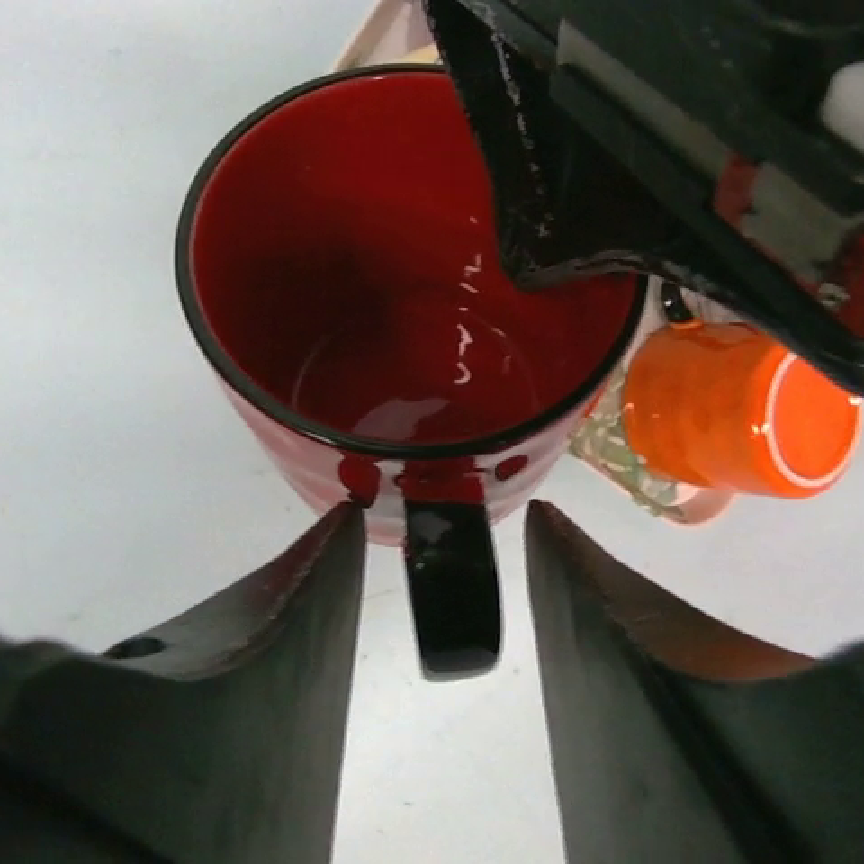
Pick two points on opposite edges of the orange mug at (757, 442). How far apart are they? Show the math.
Physical size ~ 11.2 cm
Edge pixels: (628, 371), (833, 484)
Size in the image = sqrt((833 - 628)**2 + (484 - 371)**2) = 234 px
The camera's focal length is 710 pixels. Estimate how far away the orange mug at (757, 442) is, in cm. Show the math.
Distance from the camera = focal length * physical size / size in the image = 710 * 11.2 / 234 = 34.0 cm
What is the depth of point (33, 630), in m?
0.264
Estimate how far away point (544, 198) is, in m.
0.142
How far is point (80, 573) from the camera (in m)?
0.270
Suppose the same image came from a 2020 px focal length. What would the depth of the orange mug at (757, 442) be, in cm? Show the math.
Distance from the camera = focal length * physical size / size in the image = 2020 * 11.2 / 234 = 96.7 cm
